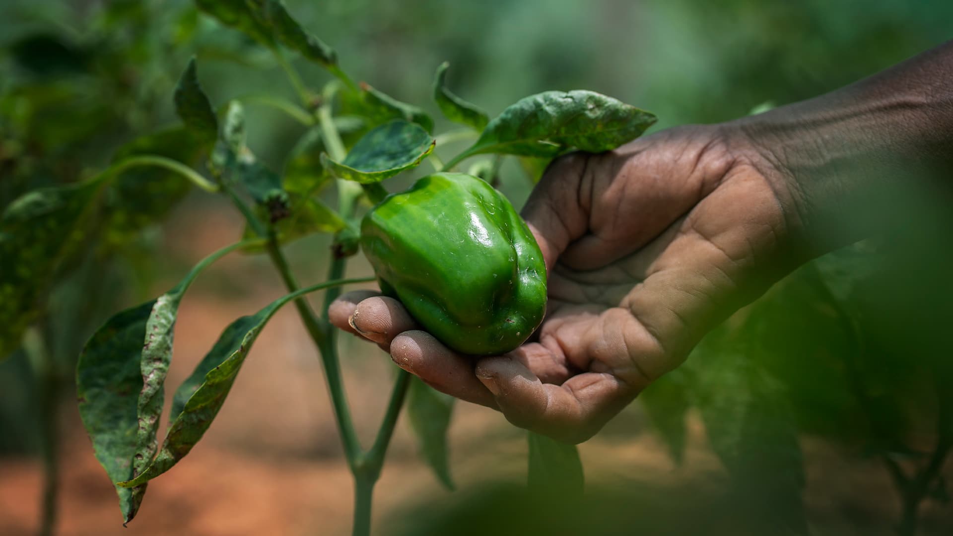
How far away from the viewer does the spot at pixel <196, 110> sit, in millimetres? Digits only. 405
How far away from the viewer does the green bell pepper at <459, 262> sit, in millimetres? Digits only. 364
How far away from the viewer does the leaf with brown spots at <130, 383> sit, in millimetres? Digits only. 397
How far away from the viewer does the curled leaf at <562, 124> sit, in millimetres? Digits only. 390
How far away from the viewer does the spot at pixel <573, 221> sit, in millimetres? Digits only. 432
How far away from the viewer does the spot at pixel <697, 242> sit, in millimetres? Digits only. 423
